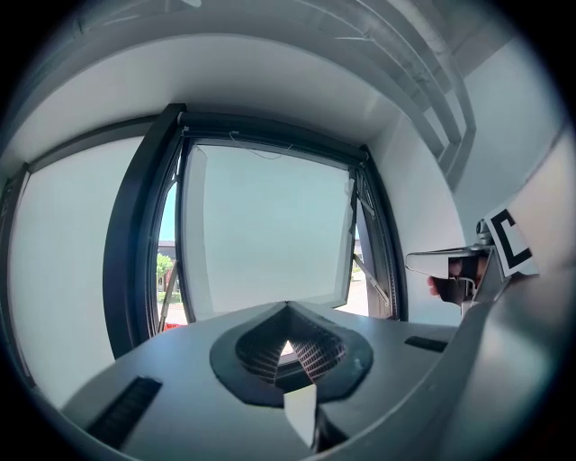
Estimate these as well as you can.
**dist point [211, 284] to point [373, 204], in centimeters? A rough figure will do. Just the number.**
79

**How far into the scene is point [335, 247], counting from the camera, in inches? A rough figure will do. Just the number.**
27

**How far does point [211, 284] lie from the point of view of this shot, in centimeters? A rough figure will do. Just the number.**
49

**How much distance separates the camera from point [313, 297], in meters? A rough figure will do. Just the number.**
0.66

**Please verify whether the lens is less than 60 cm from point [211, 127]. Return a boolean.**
true

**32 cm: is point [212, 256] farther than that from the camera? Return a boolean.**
true

